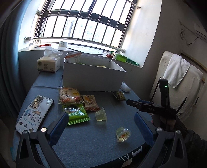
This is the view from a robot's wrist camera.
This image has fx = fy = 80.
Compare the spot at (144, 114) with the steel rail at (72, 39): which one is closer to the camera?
the spot at (144, 114)
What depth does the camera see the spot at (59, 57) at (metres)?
0.431 m
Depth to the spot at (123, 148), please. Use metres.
0.177 m
